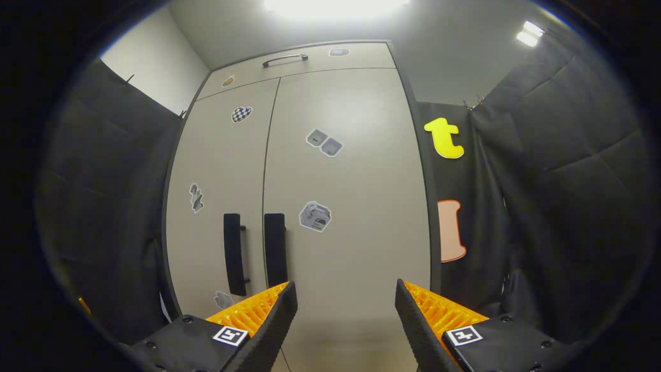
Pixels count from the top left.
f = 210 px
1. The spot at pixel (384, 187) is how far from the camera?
~29.5 centimeters
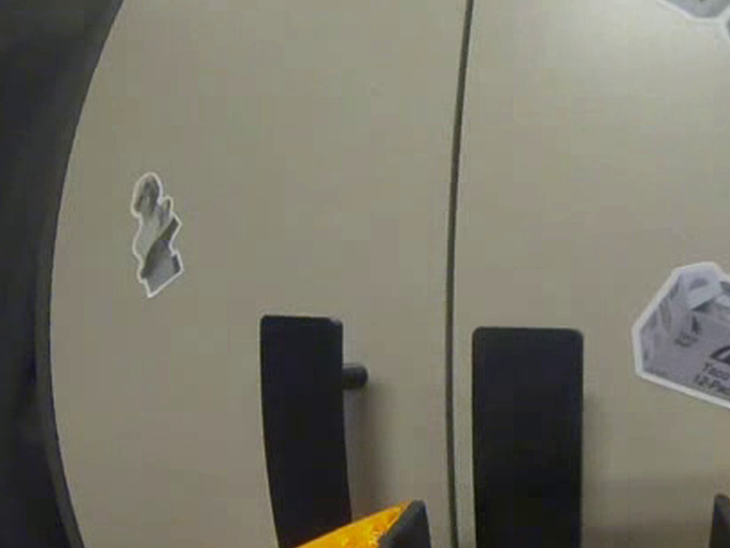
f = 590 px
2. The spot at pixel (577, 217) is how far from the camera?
~16.3 centimeters
